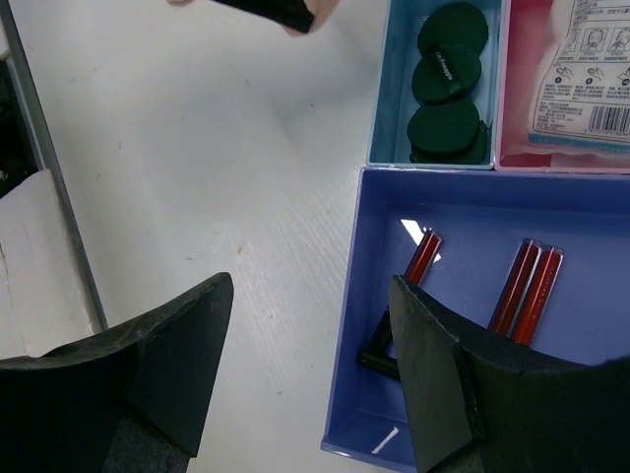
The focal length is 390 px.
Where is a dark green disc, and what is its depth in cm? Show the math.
Location: (447, 73)
Endpoints: (413, 82), (480, 63)
Apparent size = √((480 − 413)² + (82 − 63)²) = 70 px
Real size ≈ 5.0 cm
Depth = focal length × real size / apparent size = 390 × 5.0 / 70 = 27.9 cm
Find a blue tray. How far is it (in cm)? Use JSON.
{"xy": [482, 211], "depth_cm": 27.5}
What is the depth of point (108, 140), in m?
0.42
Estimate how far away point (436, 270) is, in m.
0.28
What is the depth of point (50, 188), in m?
0.43
